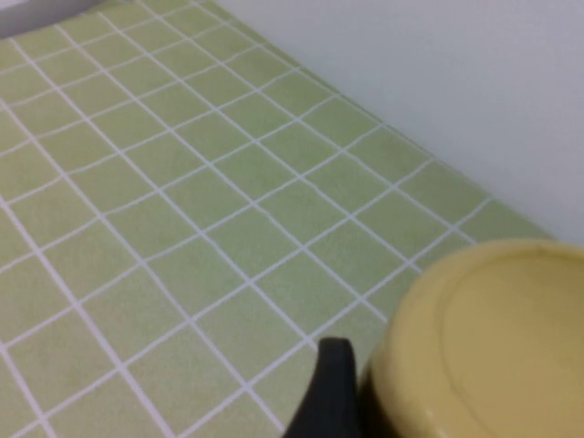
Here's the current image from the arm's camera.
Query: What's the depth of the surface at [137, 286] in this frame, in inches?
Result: Approximately 10.9 in.
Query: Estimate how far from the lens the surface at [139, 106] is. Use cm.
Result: Depth: 38.1 cm.
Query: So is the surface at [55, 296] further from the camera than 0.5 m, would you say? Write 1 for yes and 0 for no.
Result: 0
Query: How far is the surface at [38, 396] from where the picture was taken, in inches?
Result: That's 9.4 in.
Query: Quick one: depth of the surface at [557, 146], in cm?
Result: The surface at [557, 146] sits about 28.2 cm away.
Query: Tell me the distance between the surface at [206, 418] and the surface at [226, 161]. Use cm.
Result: Approximately 16.5 cm.
